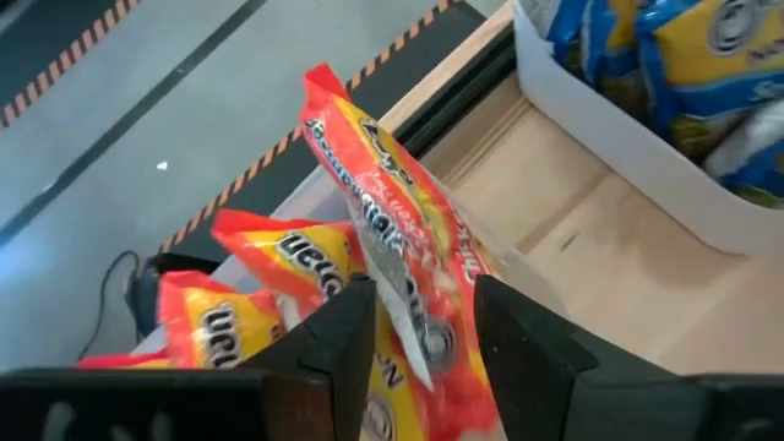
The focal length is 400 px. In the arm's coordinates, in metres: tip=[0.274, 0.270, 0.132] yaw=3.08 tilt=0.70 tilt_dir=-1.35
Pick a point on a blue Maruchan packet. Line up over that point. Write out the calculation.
Blue Maruchan packet: at (712, 41)
Spot straight below the gripper: (447, 308)
Offset right in the image ≈ 0.110 m
Offset up in the image ≈ 0.102 m
Image right, in the arm's axes = (cos(yaw), sin(yaw)) = (cos(3.08), sin(3.08)) = (-0.998, 0.062)
Image up, in the arm's axes = (-sin(yaw), cos(yaw)) = (-0.062, -0.998)
Move = offset right · image right + offset up · image up = 0.110 · (-0.998, 0.062) + 0.102 · (-0.062, -0.998) = (-0.116, -0.095) m
Target = tip + move = (0.274, 0.270) + (-0.116, -0.095) = (0.158, 0.175) m
Length of the move = √((-0.116)² + (-0.095)²) = 0.150 m
Lined up before the move (within 0.02 m)? 0.150 ≥ 0.02, so no
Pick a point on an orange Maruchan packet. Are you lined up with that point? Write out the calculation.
Orange Maruchan packet: at (425, 263)
Spot straight below the gripper: (447, 308)
Offset right in the image ≈ -0.006 m
Offset up in the image ≈ 0.016 m
Image right, in the arm's axes = (cos(yaw), sin(yaw)) = (cos(3.08), sin(3.08)) = (-0.998, 0.062)
Image up, in the arm's axes = (-sin(yaw), cos(yaw)) = (-0.062, -0.998)
Move = offset right · image right + offset up · image up = -0.006 · (-0.998, 0.062) + 0.016 · (-0.062, -0.998) = (0.005, -0.016) m
Target = tip + move = (0.274, 0.270) + (0.005, -0.016) = (0.279, 0.254) m
Length of the move = √(0.005² + (-0.016)²) = 0.017 m
Lined up (within 0.02 m)? 0.017 < 0.02, so yes
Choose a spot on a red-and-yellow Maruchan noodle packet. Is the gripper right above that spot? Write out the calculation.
Red-and-yellow Maruchan noodle packet: at (222, 324)
Spot straight below the gripper: (447, 308)
Offset right in the image ≈ -0.093 m
Offset up in the image ≈ -0.004 m
Image right, in the arm's axes = (cos(yaw), sin(yaw)) = (cos(3.08), sin(3.08)) = (-0.998, 0.062)
Image up, in the arm's axes = (-sin(yaw), cos(yaw)) = (-0.062, -0.998)
Move = offset right · image right + offset up · image up = -0.093 · (-0.998, 0.062) + (-0.004) · (-0.062, -0.998) = (0.093, -0.002) m
Target = tip + move = (0.274, 0.270) + (0.093, -0.002) = (0.367, 0.268) m
Length of the move = √(0.093² + (-0.002)²) = 0.093 m
Lined up (within 0.02 m)? 0.093 ≥ 0.02, so no
